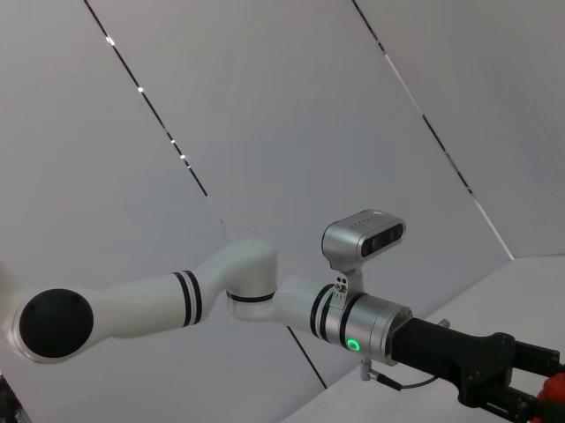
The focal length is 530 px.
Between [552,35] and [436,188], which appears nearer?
[552,35]

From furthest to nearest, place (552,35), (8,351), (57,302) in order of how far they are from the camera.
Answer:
1. (8,351)
2. (552,35)
3. (57,302)

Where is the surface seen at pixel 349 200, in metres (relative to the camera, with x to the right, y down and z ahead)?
(0.107, -0.022, 0.941)

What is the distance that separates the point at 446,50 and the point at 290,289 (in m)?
0.47

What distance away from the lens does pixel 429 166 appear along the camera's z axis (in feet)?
3.17

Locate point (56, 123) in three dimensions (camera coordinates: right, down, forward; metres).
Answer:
(-0.373, -0.144, 0.869)

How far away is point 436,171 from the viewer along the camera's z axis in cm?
96.6

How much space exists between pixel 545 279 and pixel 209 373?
1.764 feet

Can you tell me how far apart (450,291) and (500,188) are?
0.656 feet

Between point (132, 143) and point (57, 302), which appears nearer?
point (57, 302)

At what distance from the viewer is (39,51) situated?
34.33 inches

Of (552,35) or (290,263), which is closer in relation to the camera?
(552,35)

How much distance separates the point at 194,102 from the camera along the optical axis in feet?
2.99

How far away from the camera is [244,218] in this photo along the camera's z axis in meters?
0.91

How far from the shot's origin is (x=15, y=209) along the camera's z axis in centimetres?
84.6

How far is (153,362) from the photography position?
868mm

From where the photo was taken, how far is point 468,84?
82.2cm

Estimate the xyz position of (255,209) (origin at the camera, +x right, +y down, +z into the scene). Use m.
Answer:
(-0.057, -0.006, 0.916)

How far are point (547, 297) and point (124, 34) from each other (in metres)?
0.76

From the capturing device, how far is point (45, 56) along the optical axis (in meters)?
0.87

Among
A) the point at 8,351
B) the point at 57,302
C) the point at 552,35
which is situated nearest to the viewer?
the point at 57,302

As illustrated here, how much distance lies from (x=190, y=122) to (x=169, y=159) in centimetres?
7.2

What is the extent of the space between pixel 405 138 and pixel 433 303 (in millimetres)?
298
